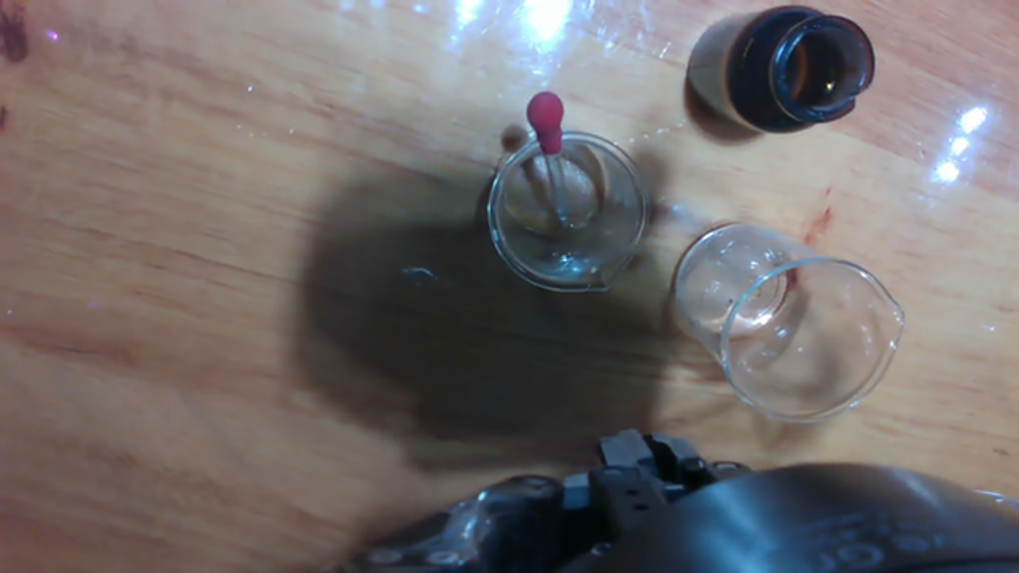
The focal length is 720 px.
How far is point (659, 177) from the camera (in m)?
0.404
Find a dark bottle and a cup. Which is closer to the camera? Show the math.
Dark bottle: pixel (780, 72), depth ≈ 29.2 cm
Cup: pixel (793, 317), depth ≈ 42.8 cm
Comparison: 29.2 < 42.8
Closer: dark bottle
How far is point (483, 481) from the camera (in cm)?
44.9
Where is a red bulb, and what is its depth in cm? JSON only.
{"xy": [546, 112], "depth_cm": 27.2}
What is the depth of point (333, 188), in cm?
39.6
